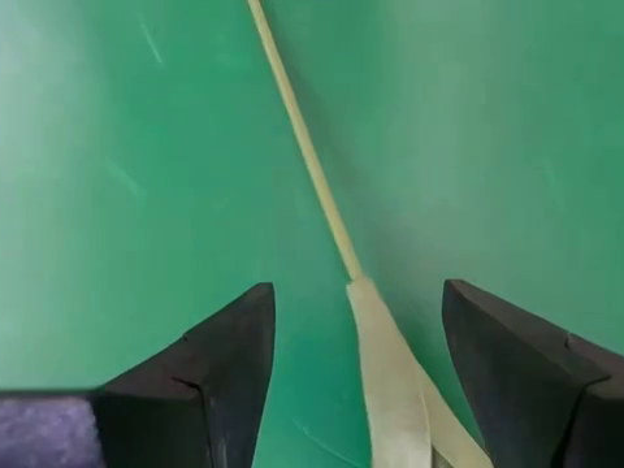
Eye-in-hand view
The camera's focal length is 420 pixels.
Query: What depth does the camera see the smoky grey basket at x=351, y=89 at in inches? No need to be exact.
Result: not in the image
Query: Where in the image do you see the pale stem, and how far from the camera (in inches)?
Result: x=312, y=164, 6 inches
